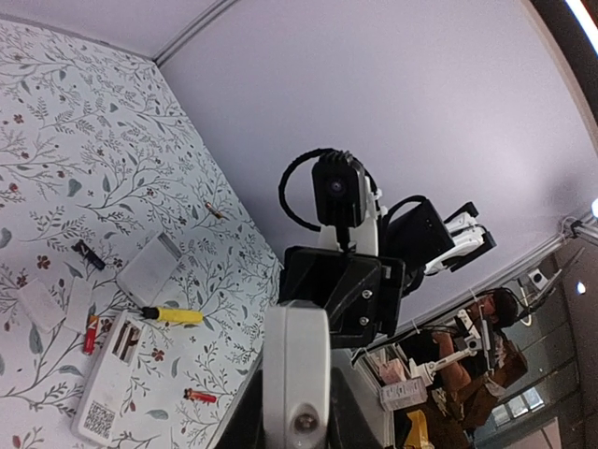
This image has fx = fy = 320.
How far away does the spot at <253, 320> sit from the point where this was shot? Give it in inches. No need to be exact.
About 22 in from the camera.
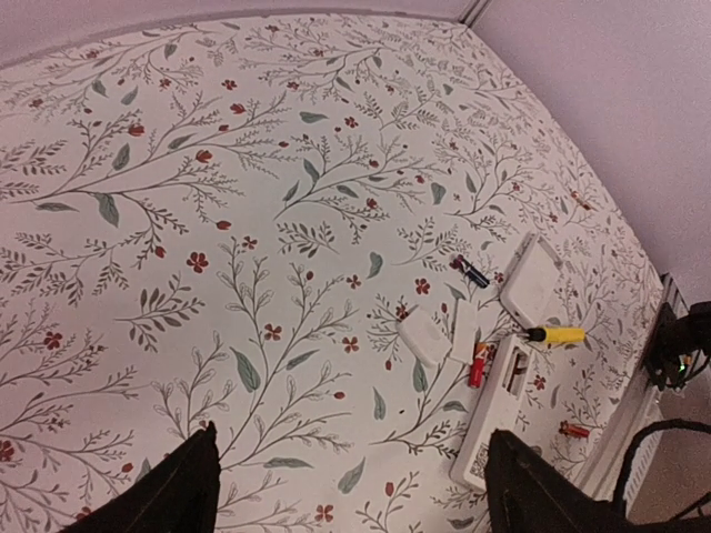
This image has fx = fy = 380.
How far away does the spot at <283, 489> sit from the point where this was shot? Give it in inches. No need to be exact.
About 9 in from the camera.
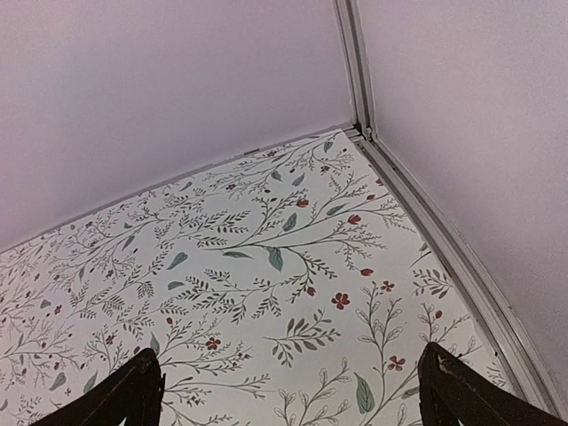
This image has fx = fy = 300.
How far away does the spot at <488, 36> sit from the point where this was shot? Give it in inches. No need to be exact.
About 7 in from the camera.
